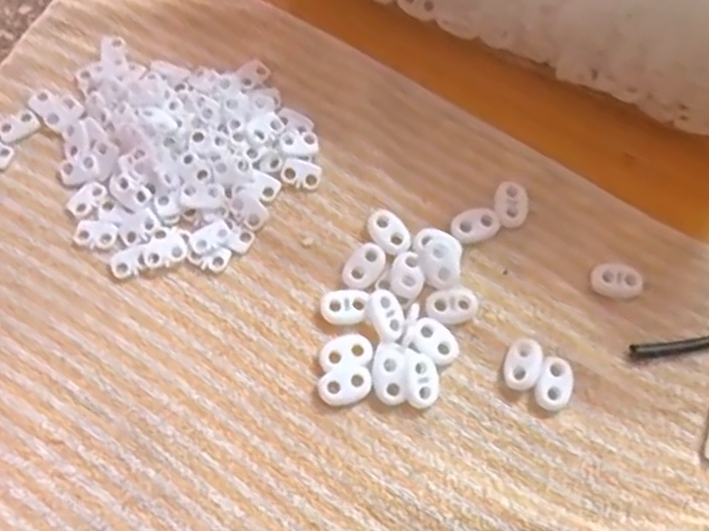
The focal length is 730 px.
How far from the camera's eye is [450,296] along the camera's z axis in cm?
31.6

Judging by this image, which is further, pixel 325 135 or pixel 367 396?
pixel 325 135

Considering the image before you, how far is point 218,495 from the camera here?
0.291 m

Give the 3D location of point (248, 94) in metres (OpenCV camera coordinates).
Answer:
(-0.050, -0.082, 0.347)

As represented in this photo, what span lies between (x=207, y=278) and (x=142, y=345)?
0.130 feet

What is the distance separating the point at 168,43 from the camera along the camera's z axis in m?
0.363

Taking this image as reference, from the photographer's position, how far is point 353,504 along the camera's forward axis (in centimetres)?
29.1

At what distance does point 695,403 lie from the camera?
1.012 feet

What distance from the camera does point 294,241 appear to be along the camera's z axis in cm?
32.8

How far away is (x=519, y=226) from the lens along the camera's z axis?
332 millimetres

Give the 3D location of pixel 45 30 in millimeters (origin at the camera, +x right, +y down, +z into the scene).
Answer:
(-155, -118, 364)

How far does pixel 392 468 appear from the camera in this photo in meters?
0.297

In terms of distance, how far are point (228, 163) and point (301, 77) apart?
60 millimetres

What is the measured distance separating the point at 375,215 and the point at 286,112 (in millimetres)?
69

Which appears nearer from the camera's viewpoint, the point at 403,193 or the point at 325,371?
the point at 325,371

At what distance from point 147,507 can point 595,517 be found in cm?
17.9

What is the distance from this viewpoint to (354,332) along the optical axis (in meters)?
0.314

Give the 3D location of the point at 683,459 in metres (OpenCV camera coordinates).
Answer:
(0.136, 0.081, 0.302)

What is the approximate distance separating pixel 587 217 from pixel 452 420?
0.377 feet

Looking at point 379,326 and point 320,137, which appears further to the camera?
point 320,137
